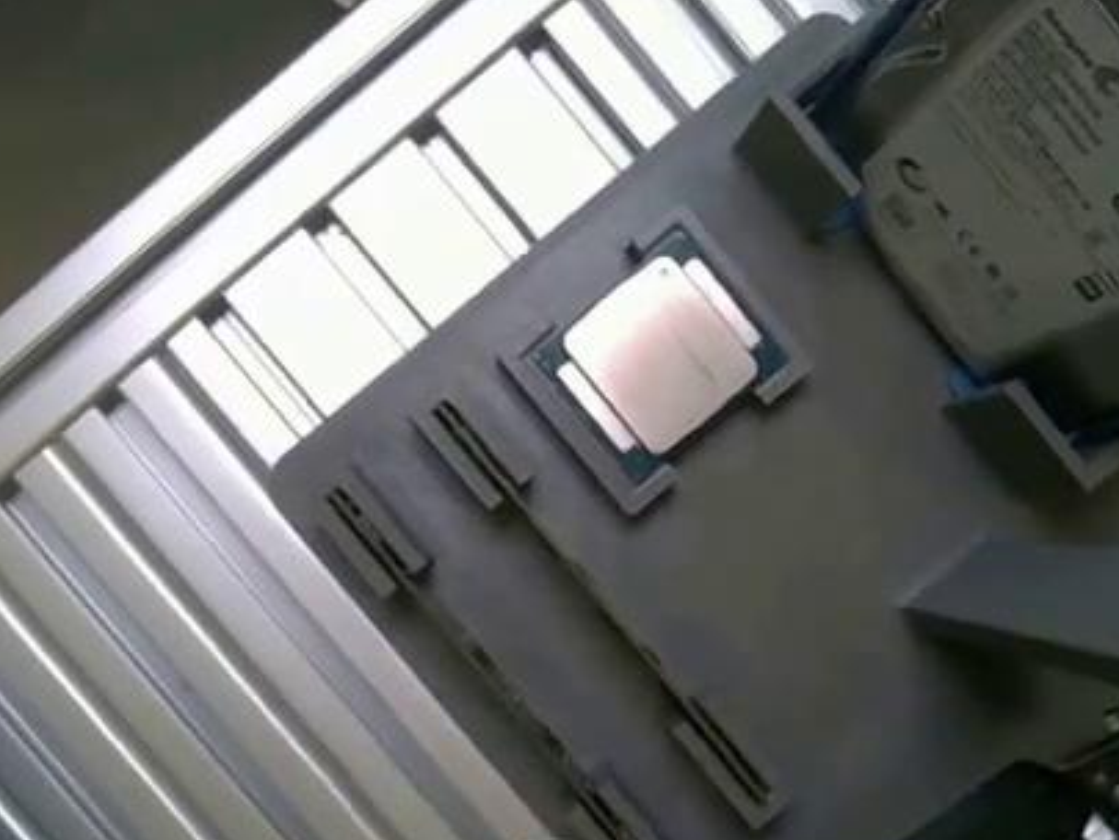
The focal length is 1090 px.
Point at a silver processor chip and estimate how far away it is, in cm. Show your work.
Pixel: (664, 349)
Endpoints: (606, 400), (731, 299)
Apparent size = sqrt((731 - 606)^2 + (400 - 299)^2) = 161 px
Physical size ≈ 4.4 cm
Distance = focal length * physical size / apparent size = 1090 * 4.4 / 161 = 29.8 cm
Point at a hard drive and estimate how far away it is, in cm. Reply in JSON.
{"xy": [1101, 122], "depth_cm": 19.7}
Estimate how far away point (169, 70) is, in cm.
114.3
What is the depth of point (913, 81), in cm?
23.3
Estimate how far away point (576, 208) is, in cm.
31.1
